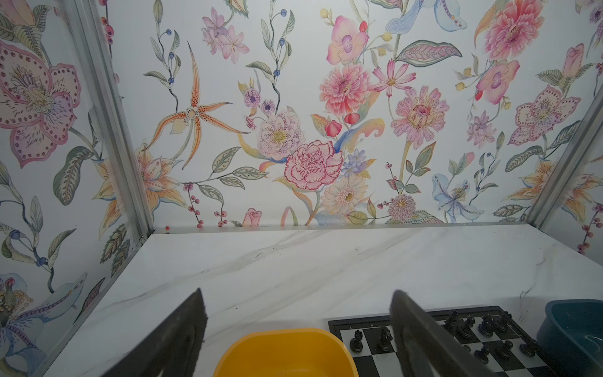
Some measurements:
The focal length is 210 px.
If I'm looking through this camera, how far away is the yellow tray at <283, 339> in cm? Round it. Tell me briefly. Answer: Maybe 28 cm.
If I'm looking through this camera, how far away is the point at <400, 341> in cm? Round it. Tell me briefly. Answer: Maybe 9 cm.
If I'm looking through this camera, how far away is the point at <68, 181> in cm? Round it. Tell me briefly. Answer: Maybe 37 cm.
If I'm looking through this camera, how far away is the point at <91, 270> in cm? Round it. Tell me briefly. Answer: Maybe 42 cm.
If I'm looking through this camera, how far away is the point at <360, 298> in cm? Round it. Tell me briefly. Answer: Maybe 40 cm.
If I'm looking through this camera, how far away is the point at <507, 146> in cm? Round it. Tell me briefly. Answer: Maybe 61 cm.
